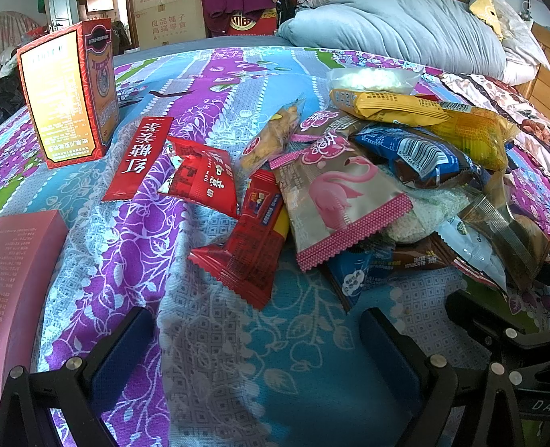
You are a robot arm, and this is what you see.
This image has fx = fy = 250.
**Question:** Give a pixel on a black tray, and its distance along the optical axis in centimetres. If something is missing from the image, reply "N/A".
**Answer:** N/A

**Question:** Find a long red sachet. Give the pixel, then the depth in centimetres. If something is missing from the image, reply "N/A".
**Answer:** x=141, y=159, 16cm

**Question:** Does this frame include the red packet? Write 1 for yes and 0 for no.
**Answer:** 1

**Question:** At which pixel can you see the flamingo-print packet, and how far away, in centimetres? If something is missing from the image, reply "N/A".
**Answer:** x=339, y=198, 11cm

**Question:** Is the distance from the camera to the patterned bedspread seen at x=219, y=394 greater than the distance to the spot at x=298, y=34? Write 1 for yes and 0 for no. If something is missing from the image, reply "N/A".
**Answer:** 0

